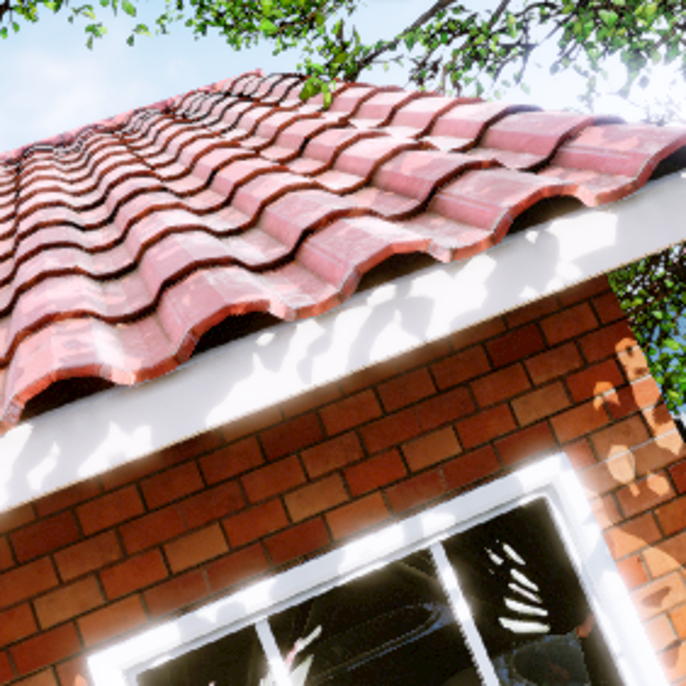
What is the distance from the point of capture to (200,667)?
3.02 m

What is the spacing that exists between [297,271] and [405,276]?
41 centimetres

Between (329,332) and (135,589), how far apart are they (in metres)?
1.25

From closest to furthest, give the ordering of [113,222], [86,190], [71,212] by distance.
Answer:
[113,222] → [71,212] → [86,190]

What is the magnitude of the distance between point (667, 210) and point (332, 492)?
157 centimetres

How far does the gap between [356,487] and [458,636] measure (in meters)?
4.09

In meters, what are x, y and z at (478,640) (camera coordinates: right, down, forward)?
(0.50, 1.15, 3.10)

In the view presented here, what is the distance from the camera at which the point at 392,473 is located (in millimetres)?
3114

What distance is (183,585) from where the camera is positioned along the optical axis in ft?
9.48

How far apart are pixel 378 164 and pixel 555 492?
158 cm

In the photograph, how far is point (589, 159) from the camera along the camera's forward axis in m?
2.99

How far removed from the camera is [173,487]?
293 cm

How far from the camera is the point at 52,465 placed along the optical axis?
7.43ft

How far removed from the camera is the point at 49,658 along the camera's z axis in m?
2.76

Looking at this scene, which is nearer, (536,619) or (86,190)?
(536,619)

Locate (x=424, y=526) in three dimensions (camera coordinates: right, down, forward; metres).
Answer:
(0.30, 0.71, 3.08)

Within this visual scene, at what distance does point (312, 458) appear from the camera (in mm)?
3057

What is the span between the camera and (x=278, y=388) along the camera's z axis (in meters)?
2.44

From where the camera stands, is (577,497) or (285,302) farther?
(577,497)

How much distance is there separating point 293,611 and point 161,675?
0.56 m

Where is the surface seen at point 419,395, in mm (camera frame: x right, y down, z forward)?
(292, 208, 3182)

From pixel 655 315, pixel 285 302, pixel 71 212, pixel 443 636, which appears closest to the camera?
pixel 285 302

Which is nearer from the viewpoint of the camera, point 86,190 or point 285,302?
point 285,302
